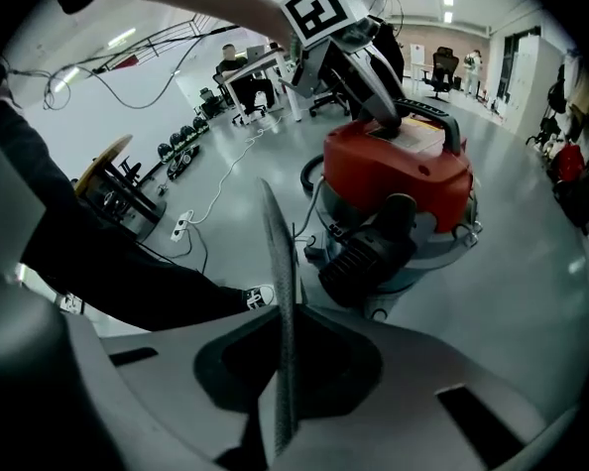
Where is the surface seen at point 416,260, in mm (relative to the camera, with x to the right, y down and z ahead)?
(170, 35, 175)

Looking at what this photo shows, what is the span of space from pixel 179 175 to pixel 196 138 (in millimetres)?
2069

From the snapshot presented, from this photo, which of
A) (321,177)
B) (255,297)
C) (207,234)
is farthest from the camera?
(207,234)

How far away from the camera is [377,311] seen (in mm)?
350

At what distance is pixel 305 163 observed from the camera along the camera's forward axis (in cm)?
92.9

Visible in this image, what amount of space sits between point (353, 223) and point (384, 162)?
93 mm

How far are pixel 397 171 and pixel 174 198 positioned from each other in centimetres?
178.8

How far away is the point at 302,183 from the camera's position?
796 mm

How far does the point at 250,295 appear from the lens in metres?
0.50

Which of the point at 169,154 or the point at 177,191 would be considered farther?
the point at 169,154

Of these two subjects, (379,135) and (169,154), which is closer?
(379,135)

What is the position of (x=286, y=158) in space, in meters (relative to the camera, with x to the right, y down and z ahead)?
(-0.060, -0.570, 1.028)

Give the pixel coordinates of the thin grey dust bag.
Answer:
(282,310)

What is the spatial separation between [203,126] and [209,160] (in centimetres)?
242.4

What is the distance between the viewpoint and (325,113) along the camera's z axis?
1.38 m

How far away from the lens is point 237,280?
2.010 feet

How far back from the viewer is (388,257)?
0.13 metres

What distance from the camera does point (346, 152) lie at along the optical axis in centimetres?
15.2
